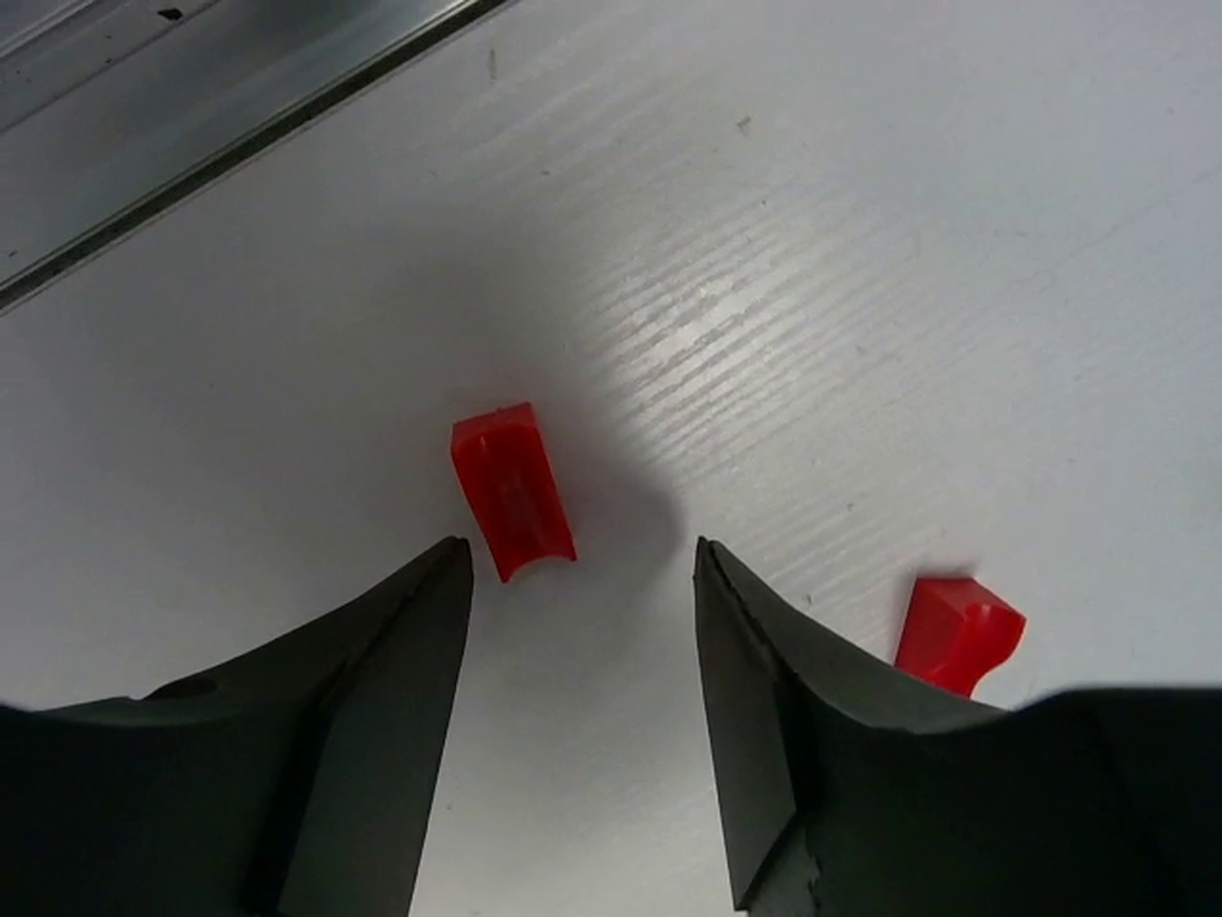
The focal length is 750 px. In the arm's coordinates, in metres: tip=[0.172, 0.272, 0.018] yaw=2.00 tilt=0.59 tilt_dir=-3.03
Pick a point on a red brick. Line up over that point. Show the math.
Red brick: at (510, 488)
Going straight down, the gripper lands at: (577, 547)
Gap right in the image ~ -0.013 m
Gap up in the image ~ 0.015 m
Image right, in the arm's axes = (cos(yaw), sin(yaw)) = (cos(2.00), sin(2.00)) = (-0.416, 0.909)
Image up, in the arm's axes = (-sin(yaw), cos(yaw)) = (-0.909, -0.416)
Move = gap right * image right + gap up * image up = -0.013 * (-0.416, 0.909) + 0.015 * (-0.909, -0.416) = (-0.008, -0.018) m
Goal = tip + move = (0.172, 0.272) + (-0.008, -0.018) = (0.164, 0.254) m
Length of the move = sqrt((-0.008)**2 + (-0.018)**2) = 0.01970 m
Lined up before moving (within 0.02 m)? 0.01970 < 0.02, so yes
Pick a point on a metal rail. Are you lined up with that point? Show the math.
Metal rail: at (210, 115)
Going straight down, the gripper lands at: (577, 547)
Gap right in the image ~ -0.060 m
Gap up in the image ~ 0.079 m
Image right, in the arm's axes = (cos(yaw), sin(yaw)) = (cos(2.00), sin(2.00)) = (-0.416, 0.909)
Image up, in the arm's axes = (-sin(yaw), cos(yaw)) = (-0.909, -0.416)
Move = gap right * image right + gap up * image up = -0.060 * (-0.416, 0.909) + 0.079 * (-0.909, -0.416) = (-0.047, -0.087) m
Goal = tip + move = (0.172, 0.272) + (-0.047, -0.087) = (0.125, 0.185) m
Length of the move = sqrt((-0.047)**2 + (-0.087)**2) = 0.099 m
Lined up (within 0.02 m)? 0.099 >= 0.02, so no
